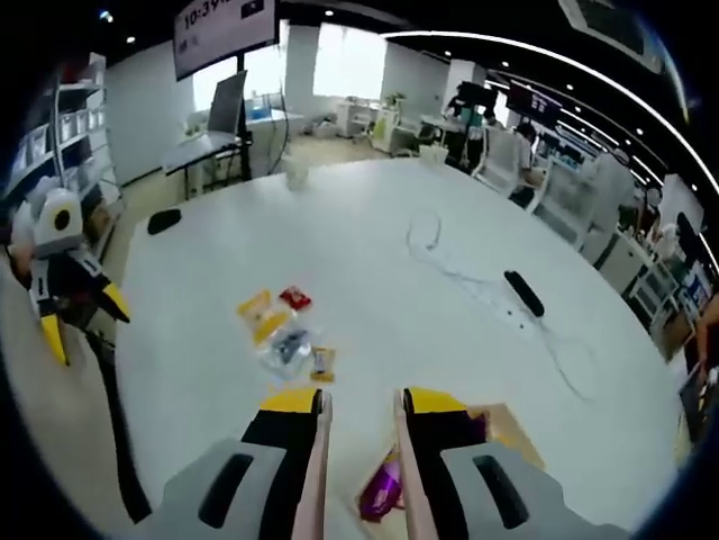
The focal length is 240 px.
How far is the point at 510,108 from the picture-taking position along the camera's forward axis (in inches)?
65.62

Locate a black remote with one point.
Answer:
[524, 293]

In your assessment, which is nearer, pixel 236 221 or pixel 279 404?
pixel 279 404

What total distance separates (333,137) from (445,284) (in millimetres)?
4766

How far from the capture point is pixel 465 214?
0.595 meters

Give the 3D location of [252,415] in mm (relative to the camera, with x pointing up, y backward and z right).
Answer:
(-148, -206, -120)

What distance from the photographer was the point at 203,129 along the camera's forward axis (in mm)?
1415

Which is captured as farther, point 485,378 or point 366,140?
point 366,140

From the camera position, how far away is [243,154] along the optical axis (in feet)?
2.459

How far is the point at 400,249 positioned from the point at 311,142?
423.4 centimetres

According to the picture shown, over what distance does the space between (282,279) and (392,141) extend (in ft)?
12.430

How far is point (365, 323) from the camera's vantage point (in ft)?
1.031

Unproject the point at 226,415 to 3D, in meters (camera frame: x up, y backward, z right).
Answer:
(-0.150, -0.198, -0.150)

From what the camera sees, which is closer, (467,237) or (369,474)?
(369,474)

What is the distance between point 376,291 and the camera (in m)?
0.356

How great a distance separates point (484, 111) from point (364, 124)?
219.1cm

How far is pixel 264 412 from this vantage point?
7.0 cm

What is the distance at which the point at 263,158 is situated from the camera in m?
1.888
